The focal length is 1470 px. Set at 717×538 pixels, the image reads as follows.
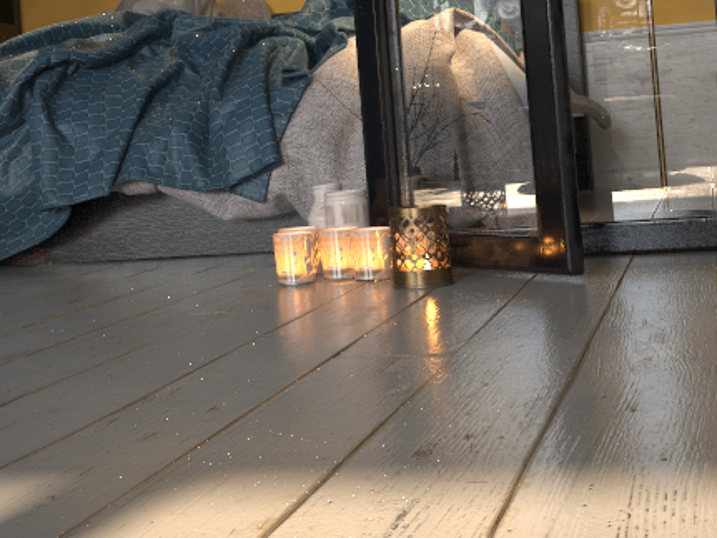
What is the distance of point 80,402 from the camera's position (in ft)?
5.49

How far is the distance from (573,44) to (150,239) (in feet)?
4.21

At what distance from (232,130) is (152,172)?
0.23 m

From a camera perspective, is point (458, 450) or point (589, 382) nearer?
point (458, 450)

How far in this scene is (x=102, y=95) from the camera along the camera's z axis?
365cm

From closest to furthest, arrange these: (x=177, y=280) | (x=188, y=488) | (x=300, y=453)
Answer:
(x=188, y=488) → (x=300, y=453) → (x=177, y=280)

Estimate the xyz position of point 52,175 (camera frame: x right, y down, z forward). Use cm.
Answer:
(-75, -23, 357)

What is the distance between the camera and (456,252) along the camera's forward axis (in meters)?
2.81

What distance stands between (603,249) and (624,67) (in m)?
0.36

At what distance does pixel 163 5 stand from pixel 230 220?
1.51 meters

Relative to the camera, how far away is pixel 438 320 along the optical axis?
7.06 feet

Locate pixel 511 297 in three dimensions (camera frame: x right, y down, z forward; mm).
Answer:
(243, 43, 2380)

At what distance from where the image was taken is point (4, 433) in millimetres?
1515

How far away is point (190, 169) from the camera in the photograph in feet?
11.5

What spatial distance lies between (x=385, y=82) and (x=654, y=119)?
0.54 meters

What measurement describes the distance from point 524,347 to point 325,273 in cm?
103

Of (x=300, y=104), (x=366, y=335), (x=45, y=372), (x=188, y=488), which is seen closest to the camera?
(x=188, y=488)

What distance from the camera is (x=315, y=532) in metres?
1.06

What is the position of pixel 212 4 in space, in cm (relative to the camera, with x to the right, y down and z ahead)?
(-51, -92, 503)

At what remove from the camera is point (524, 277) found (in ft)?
8.72

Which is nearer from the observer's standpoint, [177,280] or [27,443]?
[27,443]

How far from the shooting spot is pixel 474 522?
1062mm
